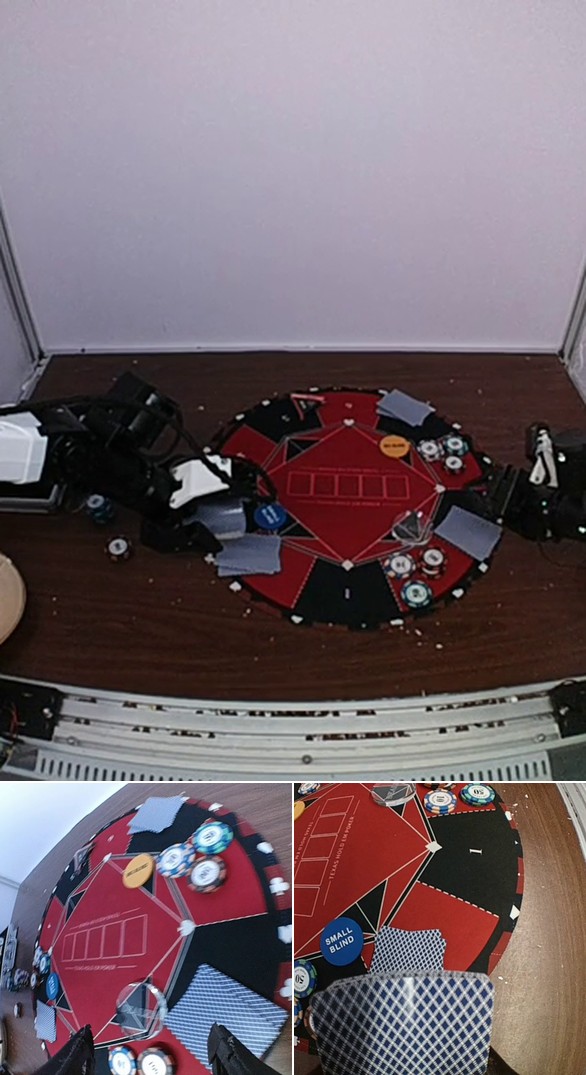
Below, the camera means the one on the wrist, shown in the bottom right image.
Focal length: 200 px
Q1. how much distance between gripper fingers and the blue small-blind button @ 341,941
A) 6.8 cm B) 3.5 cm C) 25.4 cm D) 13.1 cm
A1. D)

